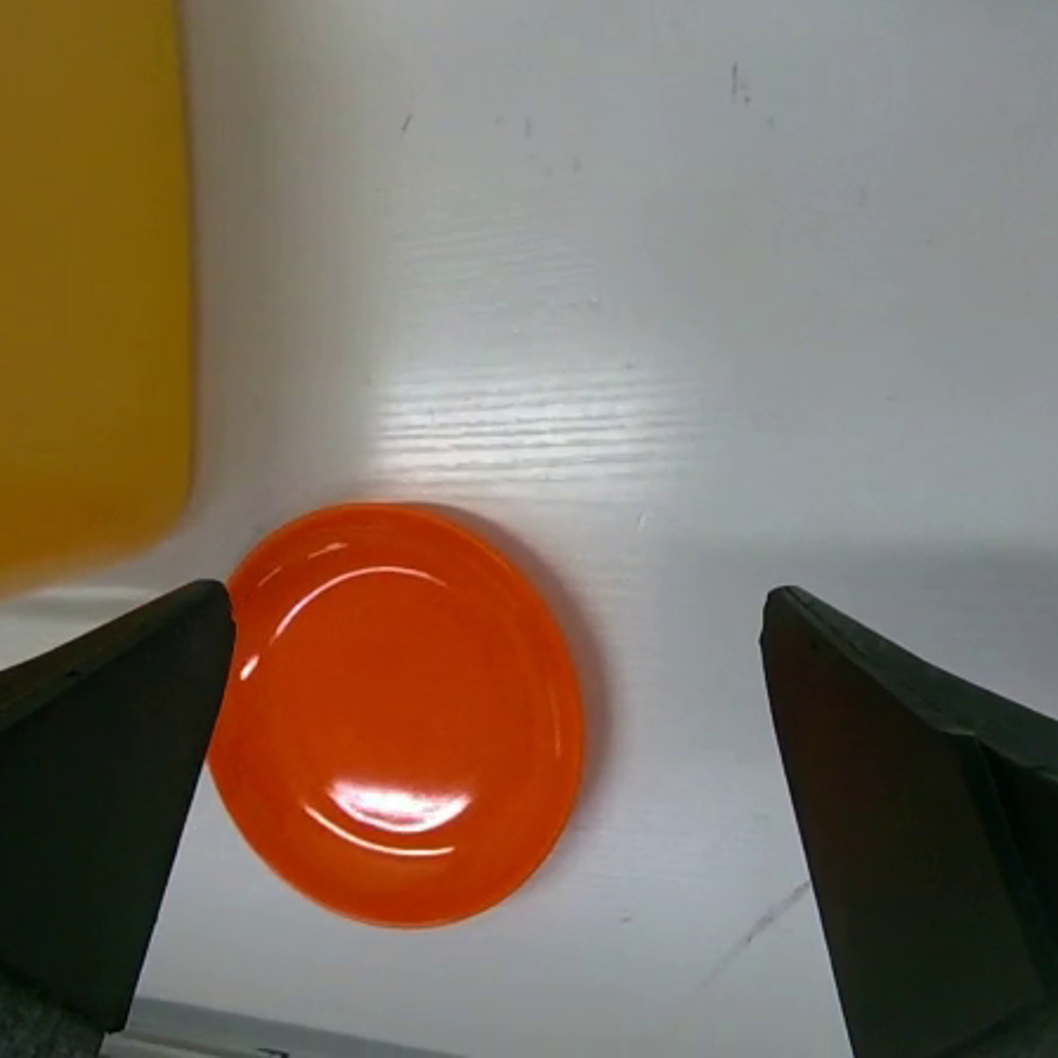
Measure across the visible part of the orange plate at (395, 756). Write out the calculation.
True span ~ 14.9 cm
Opposite edges: (375, 921), (427, 511)
Apparent span = sqrt((427 - 375)**2 + (921 - 511)**2) = 413 px
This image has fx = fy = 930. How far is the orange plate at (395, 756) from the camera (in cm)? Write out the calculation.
Distance = focal length * true span / apparent span = 930 * 14.9 / 413 = 33.6 cm
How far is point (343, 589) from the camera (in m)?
0.34
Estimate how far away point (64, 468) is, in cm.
29.0
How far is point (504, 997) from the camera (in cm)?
33.0
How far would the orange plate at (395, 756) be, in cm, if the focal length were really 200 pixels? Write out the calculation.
Distance = focal length * true span / apparent span = 200 * 14.9 / 413 = 7.2 cm
